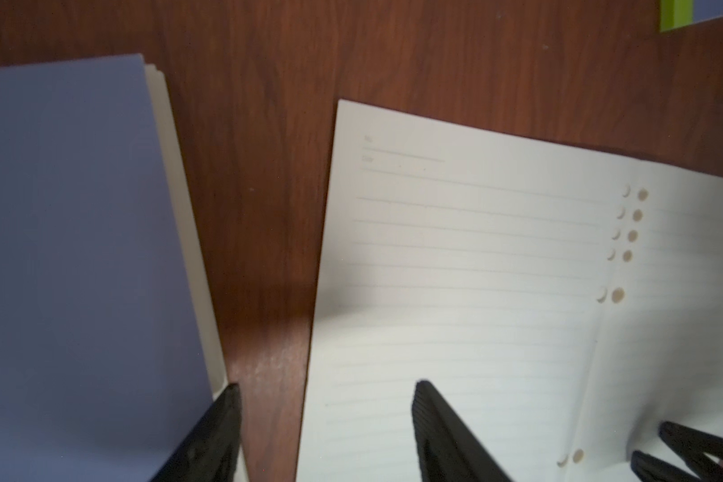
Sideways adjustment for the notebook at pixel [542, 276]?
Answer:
99 mm right
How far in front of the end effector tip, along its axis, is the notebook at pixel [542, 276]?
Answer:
53 mm
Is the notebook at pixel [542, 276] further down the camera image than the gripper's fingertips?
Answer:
no
